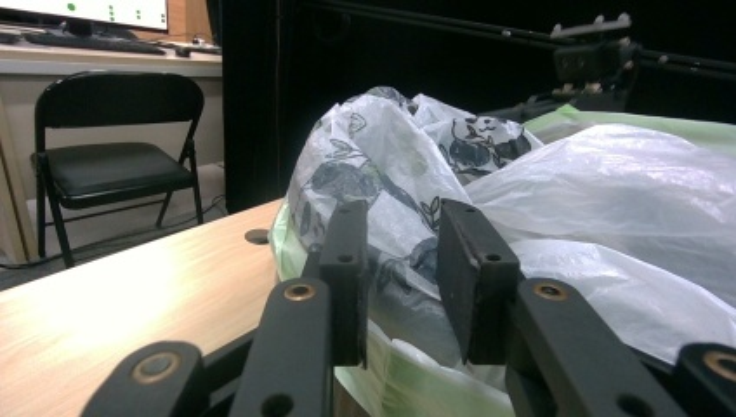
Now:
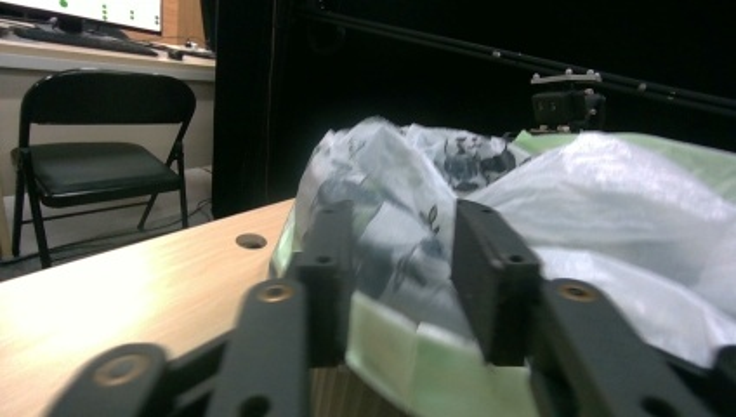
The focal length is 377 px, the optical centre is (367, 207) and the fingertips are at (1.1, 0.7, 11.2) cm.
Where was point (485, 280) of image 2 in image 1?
[464, 279]
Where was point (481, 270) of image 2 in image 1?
[462, 268]
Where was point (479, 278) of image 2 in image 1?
[460, 277]
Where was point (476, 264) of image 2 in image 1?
[457, 263]
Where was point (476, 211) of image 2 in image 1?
[460, 210]
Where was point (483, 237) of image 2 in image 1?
[463, 236]
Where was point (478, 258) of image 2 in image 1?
[459, 256]
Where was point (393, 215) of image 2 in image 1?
[393, 205]
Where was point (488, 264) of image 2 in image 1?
[468, 263]
